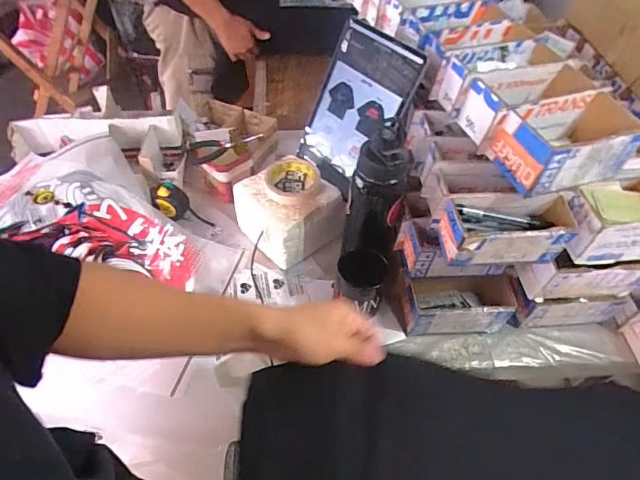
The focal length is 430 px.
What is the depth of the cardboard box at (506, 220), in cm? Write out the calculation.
Opposite edges: (437, 231), (575, 228)
Actual size ≈ 18.5 cm
Size in the image = √((575 - 437)² + (231 - 228)²) = 138 px
Depth = focal length · actual size / size in the image = 430 · 18.5 / 138 = 57.6 cm
